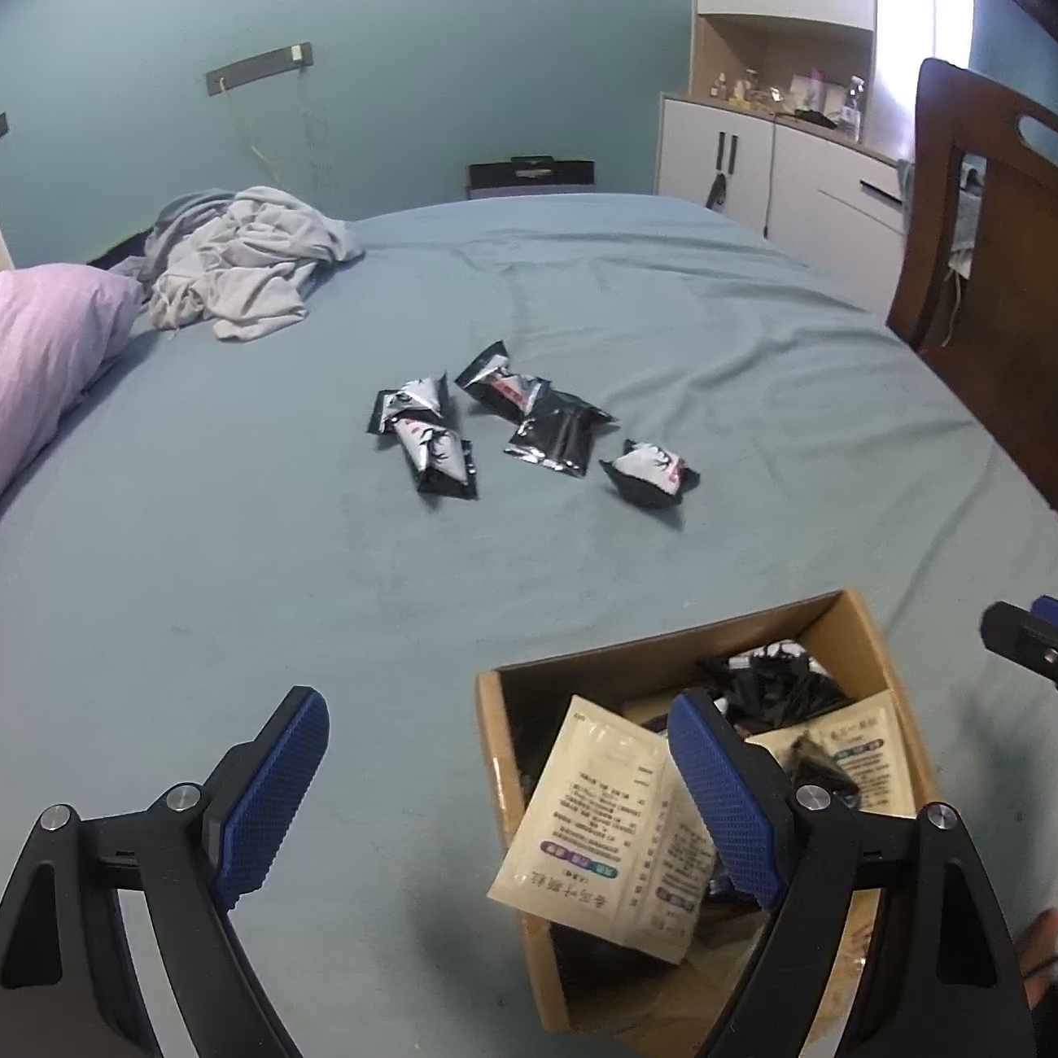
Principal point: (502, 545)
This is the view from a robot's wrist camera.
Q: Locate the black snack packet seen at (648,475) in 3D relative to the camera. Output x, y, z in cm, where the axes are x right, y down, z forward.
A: (8.8, -4.7, 28.6)
